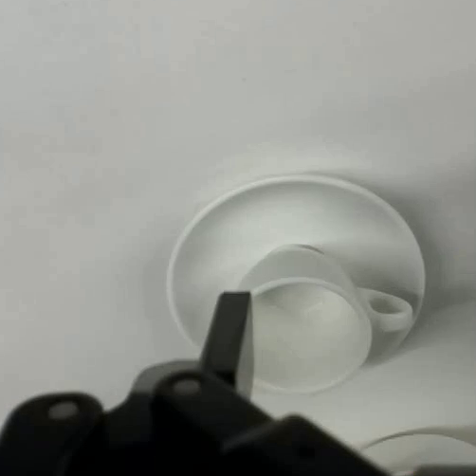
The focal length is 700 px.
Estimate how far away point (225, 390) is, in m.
0.115
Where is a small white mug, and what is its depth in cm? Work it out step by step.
Pixel: (318, 314)
Edges: (262, 259), (355, 370)
Span in pixels = √((355 - 262)² + (370 - 259)²) = 145 px
Physical span ≈ 6.6 cm
Depth = focal length · physical span / span in pixels = 700 · 6.6 / 145 = 31.9 cm
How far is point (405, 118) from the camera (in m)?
0.300
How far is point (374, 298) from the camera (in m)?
0.318
